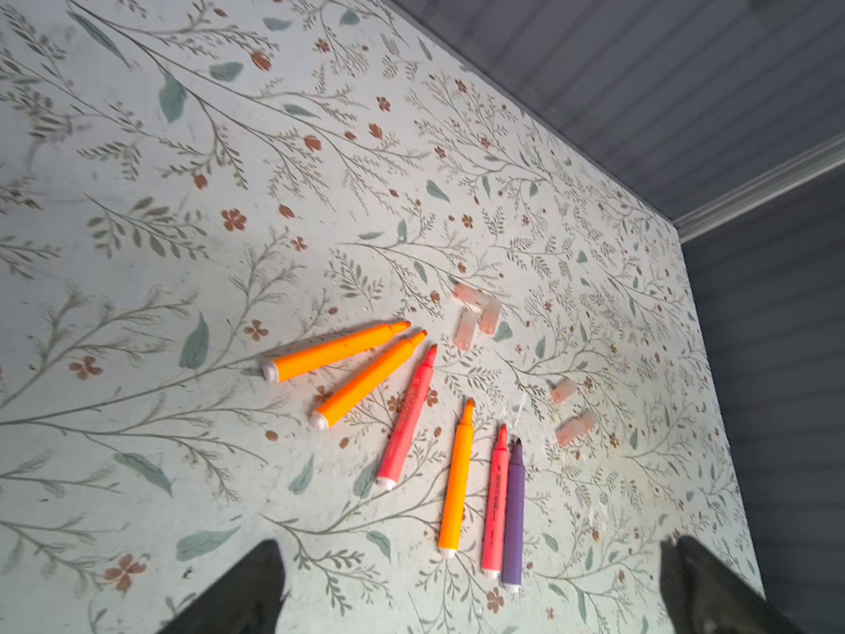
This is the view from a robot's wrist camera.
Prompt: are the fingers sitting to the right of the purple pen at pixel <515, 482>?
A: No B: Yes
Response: A

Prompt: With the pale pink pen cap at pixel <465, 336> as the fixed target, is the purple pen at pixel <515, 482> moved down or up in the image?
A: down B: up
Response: B

